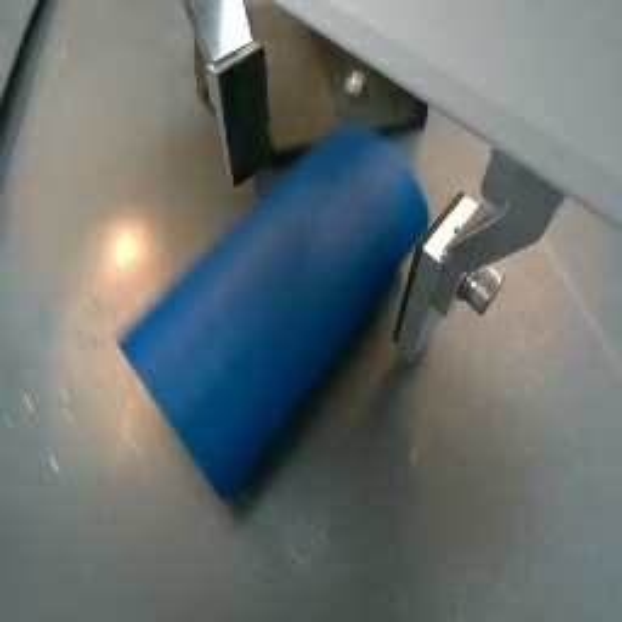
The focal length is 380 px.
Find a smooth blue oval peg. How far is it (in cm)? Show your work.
Location: (229, 353)
Opposite edges: (170, 422), (412, 176)
Apparent size = √((412 − 170)² + (422 − 176)²) = 345 px
Real size ≈ 9.7 cm
Depth = focal length × real size ÷ apparent size = 380 × 9.7 ÷ 345 = 10.7 cm
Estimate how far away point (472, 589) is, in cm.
10.4
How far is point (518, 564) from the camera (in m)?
0.105
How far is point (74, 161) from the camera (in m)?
0.202
